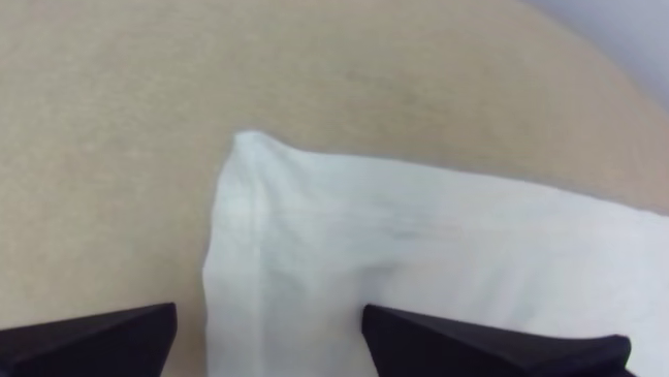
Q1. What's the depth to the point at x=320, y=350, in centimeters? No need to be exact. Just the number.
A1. 12

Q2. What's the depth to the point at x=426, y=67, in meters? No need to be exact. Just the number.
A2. 0.17

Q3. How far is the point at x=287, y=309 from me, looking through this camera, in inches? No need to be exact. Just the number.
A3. 5

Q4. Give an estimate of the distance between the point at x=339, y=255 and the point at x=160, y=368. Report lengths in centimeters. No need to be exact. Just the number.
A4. 8

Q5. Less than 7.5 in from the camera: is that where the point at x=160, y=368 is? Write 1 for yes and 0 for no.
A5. 1

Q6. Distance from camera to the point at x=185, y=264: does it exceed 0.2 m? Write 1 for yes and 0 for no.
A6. 0

